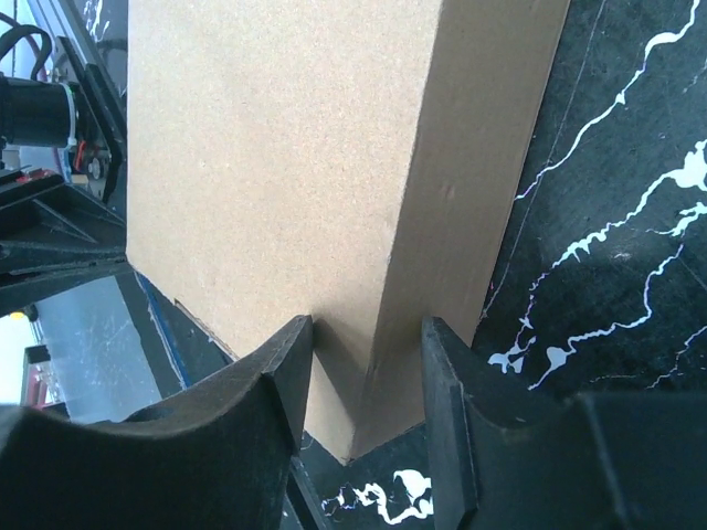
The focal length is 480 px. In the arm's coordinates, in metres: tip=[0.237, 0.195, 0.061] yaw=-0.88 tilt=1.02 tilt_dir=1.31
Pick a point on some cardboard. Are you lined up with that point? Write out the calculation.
Cardboard: at (330, 116)
Where the gripper would land, going straight down: (366, 326)
Gap right in the picture ≈ 0.000 m
Gap up in the picture ≈ 0.061 m
Picture right, in the arm's axes = (cos(yaw), sin(yaw)) = (cos(-0.88), sin(-0.88)) = (0.637, -0.771)
Picture up, in the arm's axes = (-sin(yaw), cos(yaw)) = (0.771, 0.637)
Move = gap right × picture right + gap up × picture up = 0.000 × (0.637, -0.771) + 0.061 × (0.771, 0.637) = (0.047, 0.039) m
New position = tip + move = (0.237, 0.195) + (0.047, 0.039) = (0.284, 0.234) m
Length of the move = √(0.047² + 0.039²) = 0.061 m
Lined up (within 0.02 m)? 0.061 ≥ 0.02, so no
